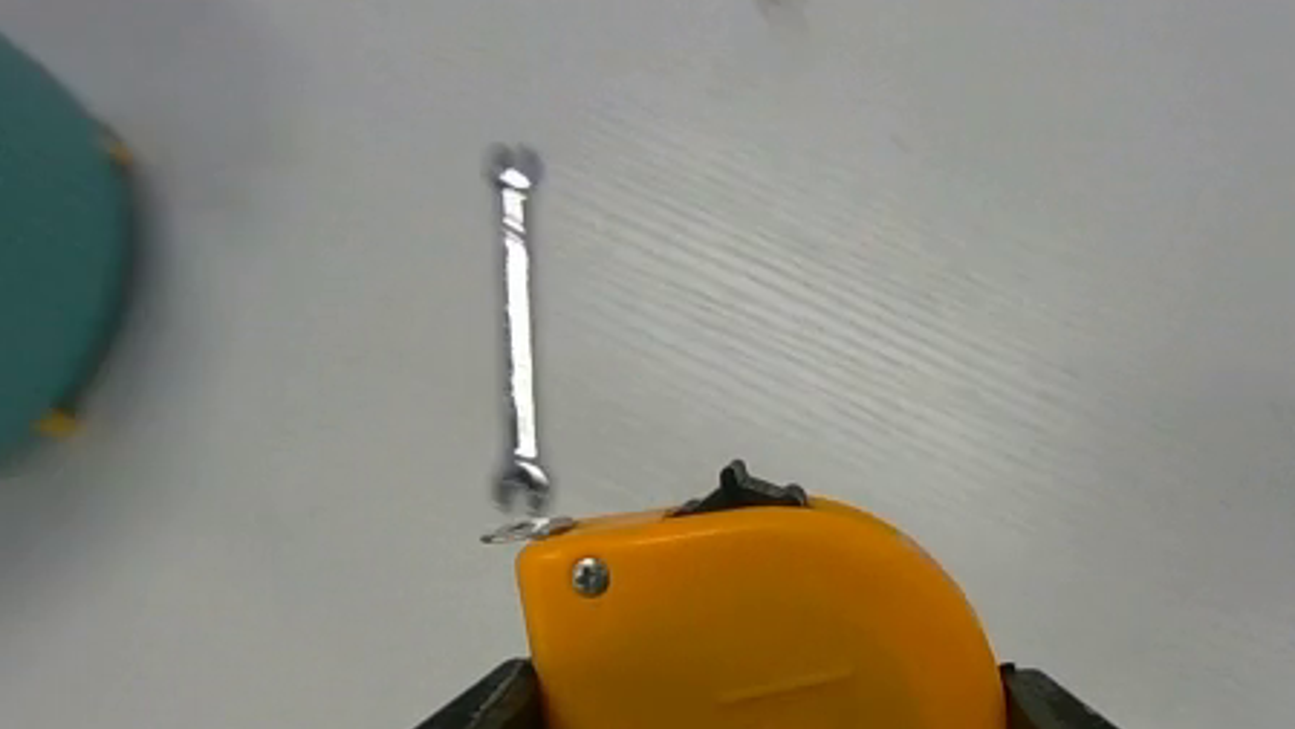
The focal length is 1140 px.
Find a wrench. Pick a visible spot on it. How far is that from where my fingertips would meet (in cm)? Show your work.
Where the fingertips would meet: pixel (770, 690), depth ≈ 14.9 cm
Wrench: pixel (513, 166), depth ≈ 31.8 cm
Forward = object depth − fingertip depth = 31.8 − 14.9 = 16.9 cm
Right of the fingertips ≈ -7.2 cm
Down from the fingertips ≈ -12.3 cm
Distance = √(forward² + right² + down²) = √(16.9² + (-7.2)² + (-12.3)²) = 22.1 cm
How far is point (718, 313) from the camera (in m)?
0.30
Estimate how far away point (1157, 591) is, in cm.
26.8
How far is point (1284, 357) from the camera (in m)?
0.27
